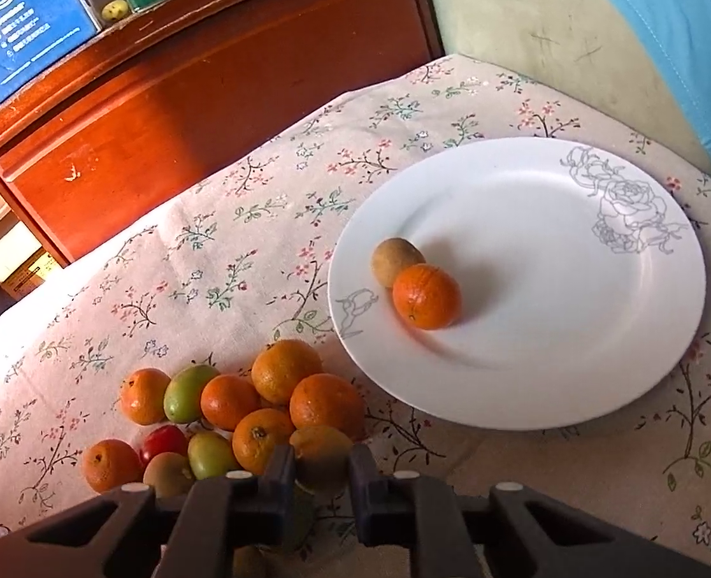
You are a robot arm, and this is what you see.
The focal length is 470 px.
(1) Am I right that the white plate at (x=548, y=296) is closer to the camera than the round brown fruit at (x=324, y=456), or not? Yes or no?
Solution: No
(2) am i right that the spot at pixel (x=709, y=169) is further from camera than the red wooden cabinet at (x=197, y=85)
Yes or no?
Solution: No
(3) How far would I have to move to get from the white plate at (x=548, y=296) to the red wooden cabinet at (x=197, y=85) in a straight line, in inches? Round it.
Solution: Best guess: 13 inches.
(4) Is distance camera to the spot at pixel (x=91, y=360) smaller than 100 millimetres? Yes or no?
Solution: No
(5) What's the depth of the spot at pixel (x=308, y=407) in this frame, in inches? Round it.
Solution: Looks like 8 inches.
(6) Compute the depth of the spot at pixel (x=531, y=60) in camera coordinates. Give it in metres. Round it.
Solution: Estimated at 0.35 metres.
